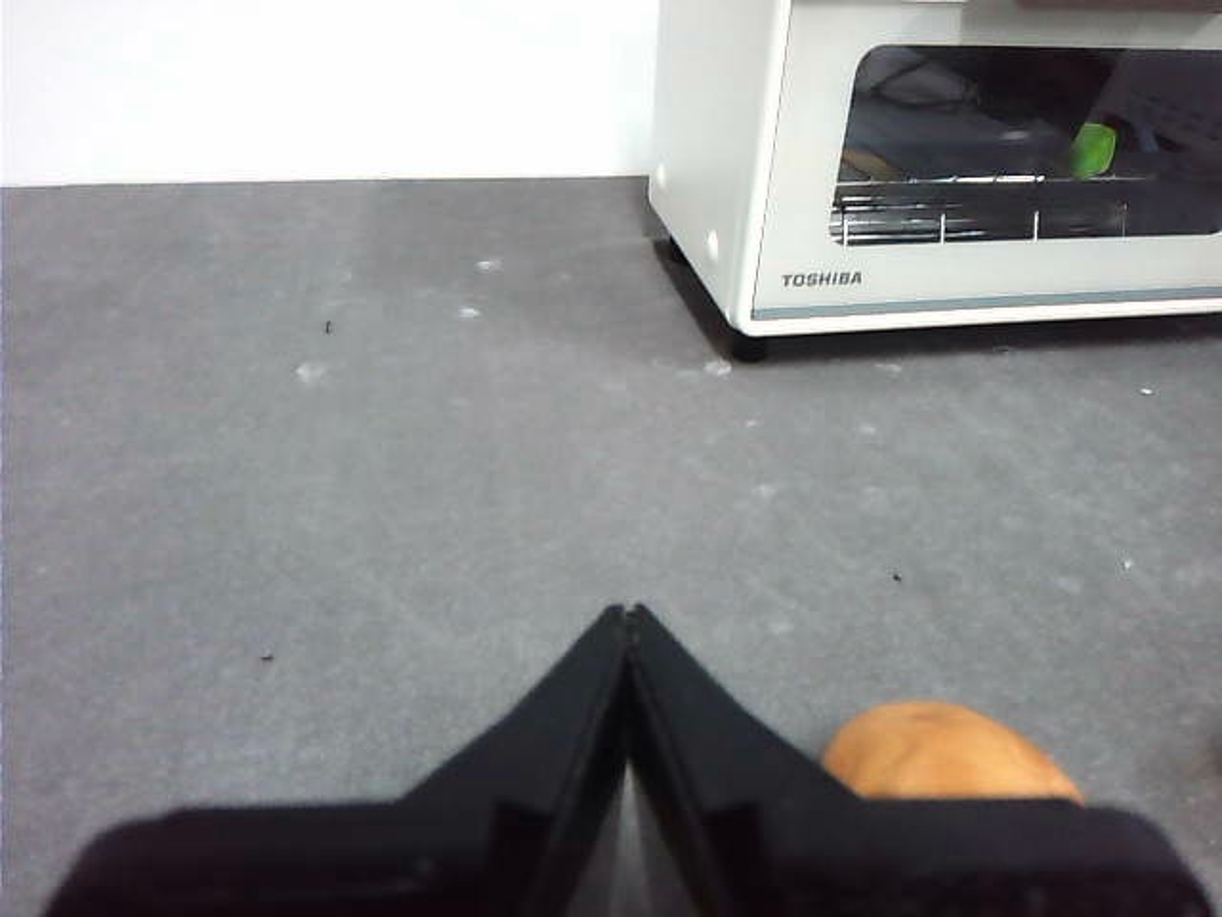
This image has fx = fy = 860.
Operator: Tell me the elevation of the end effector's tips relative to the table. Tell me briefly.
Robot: The drop is 12.1 cm.
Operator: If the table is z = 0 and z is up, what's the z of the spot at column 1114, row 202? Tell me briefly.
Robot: Its height is 8.4 cm.
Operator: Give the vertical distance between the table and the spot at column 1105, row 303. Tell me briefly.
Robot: It's 3.2 cm up.
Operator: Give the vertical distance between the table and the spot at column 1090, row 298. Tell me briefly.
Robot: Its height is 3.4 cm.
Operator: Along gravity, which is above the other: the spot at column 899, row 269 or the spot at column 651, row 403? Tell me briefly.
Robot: It's the spot at column 899, row 269.
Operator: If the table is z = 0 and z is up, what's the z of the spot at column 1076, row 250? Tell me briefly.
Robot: It's 6.1 cm up.
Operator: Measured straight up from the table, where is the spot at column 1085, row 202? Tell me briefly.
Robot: It's 8.5 cm up.
